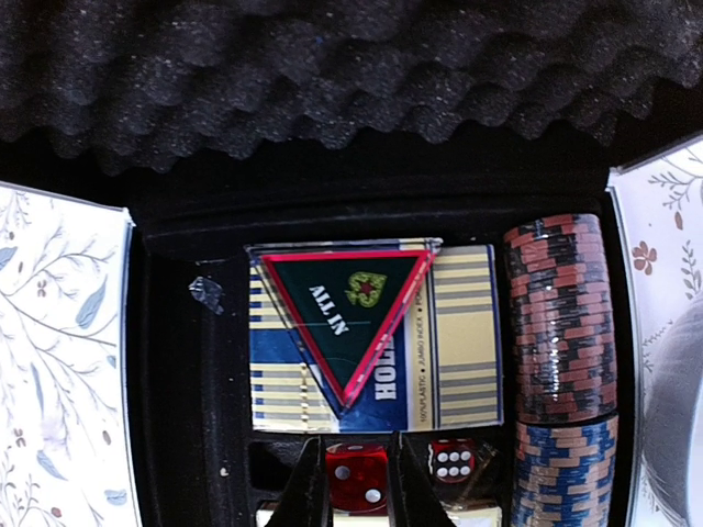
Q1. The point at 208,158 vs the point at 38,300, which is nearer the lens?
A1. point at 208,158

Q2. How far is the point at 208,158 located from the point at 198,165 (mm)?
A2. 5

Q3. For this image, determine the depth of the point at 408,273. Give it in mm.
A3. 126

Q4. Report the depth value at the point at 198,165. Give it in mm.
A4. 128

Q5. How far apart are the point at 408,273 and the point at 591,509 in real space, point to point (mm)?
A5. 106

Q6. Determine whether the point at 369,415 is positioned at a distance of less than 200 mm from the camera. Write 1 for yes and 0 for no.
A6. 1

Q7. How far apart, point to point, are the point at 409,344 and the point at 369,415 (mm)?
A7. 28

